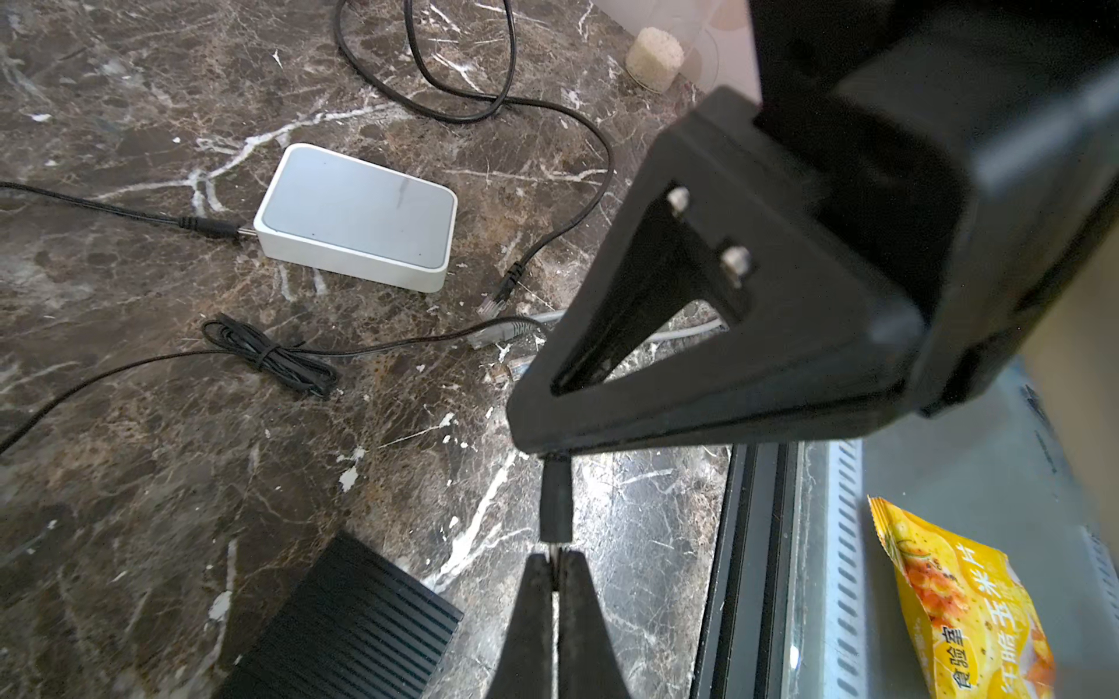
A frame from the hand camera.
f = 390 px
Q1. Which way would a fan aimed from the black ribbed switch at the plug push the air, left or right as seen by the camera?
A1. Right

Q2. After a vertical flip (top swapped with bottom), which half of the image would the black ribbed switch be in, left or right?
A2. Left

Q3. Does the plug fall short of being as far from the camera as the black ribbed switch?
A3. Yes

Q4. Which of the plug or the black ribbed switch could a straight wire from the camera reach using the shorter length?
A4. The plug

